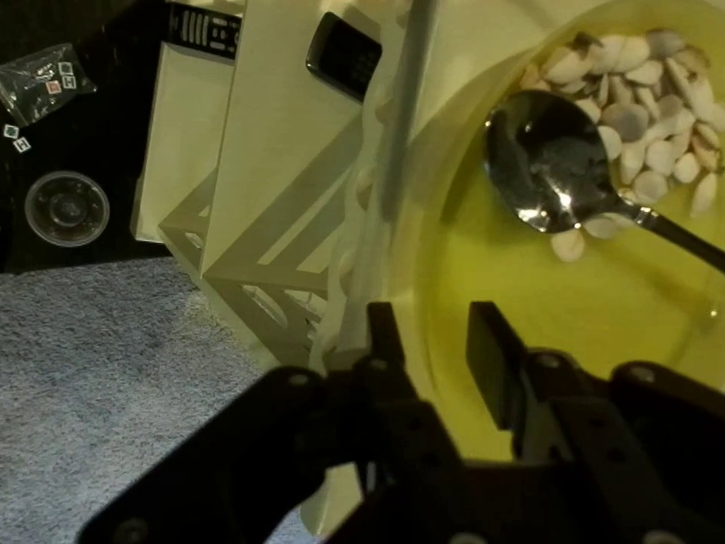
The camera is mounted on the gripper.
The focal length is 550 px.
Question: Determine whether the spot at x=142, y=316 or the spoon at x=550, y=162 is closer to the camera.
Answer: The spoon at x=550, y=162.

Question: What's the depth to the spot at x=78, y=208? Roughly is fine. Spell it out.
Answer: Sixty-seven centimetres.

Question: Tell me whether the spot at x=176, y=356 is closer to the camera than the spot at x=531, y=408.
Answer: No.

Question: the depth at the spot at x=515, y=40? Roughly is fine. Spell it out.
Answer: Nineteen centimetres.

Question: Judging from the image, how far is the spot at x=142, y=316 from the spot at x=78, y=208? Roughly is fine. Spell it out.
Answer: Sixty-seven centimetres.

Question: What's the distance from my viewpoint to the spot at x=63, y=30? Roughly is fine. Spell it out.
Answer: Seventy-four centimetres.

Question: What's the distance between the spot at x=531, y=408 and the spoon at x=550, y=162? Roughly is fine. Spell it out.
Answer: Eleven centimetres.

